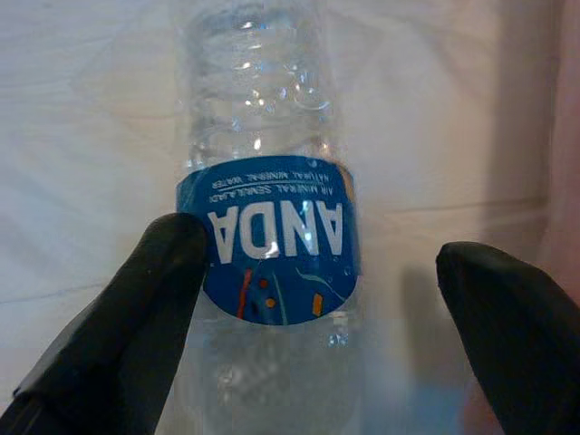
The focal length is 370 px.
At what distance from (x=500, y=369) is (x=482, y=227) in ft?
0.235

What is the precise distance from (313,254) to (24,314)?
105 mm

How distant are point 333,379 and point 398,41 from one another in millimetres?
147

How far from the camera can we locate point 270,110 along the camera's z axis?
0.380 feet

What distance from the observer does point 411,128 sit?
15.1cm

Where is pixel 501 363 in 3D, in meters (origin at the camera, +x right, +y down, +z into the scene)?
(0.042, 0.029, 0.074)

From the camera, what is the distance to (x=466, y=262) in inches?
3.40

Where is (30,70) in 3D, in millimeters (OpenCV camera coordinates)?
(-117, -65, 164)

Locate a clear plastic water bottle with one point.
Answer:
(272, 227)

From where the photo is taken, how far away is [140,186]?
142mm

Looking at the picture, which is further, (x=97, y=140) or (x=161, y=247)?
(x=97, y=140)

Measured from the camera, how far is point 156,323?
0.219 feet

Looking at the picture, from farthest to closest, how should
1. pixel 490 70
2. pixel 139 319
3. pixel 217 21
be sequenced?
pixel 490 70 > pixel 217 21 > pixel 139 319

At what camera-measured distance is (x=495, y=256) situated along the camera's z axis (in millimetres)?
82

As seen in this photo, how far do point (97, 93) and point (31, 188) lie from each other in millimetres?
48

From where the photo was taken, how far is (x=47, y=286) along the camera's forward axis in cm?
12.9

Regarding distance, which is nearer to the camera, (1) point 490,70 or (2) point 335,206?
(2) point 335,206

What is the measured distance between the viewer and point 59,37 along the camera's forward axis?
17.0cm
